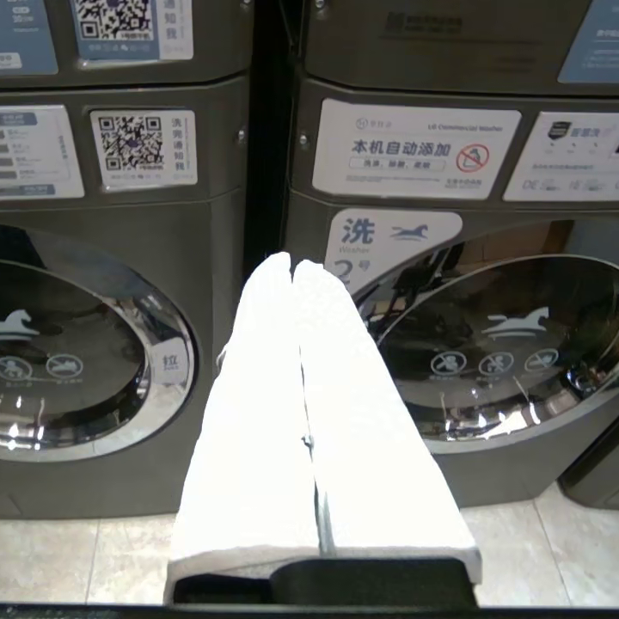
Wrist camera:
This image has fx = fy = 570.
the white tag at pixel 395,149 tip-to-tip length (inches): 7.5
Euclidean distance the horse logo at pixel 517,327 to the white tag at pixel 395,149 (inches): 15.3
